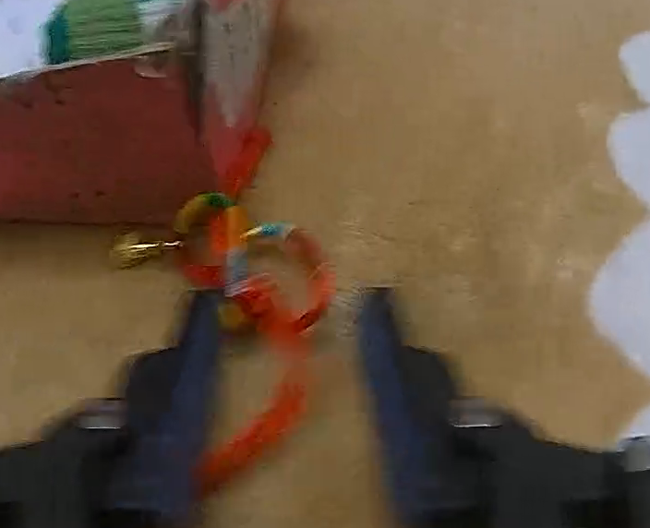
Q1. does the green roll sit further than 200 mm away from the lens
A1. no

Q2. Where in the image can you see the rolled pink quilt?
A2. I can't see the rolled pink quilt here.

